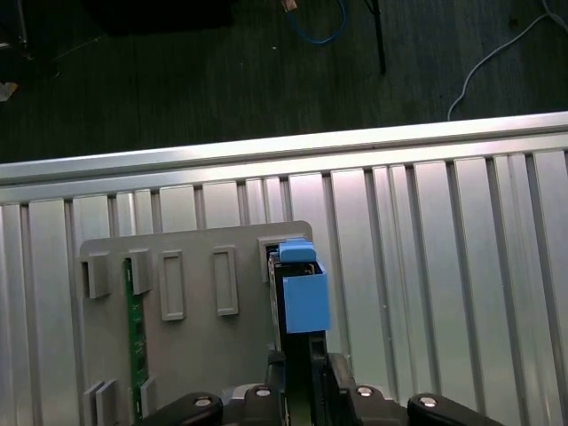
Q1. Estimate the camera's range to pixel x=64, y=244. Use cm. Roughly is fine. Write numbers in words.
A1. Thirty-one centimetres

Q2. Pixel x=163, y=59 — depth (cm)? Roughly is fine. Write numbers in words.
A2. One hundred sixteen centimetres

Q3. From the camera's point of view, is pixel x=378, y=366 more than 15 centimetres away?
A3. Yes

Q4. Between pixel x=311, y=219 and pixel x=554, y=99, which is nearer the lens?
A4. Pixel x=311, y=219

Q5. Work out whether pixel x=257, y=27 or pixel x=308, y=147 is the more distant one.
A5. Pixel x=257, y=27

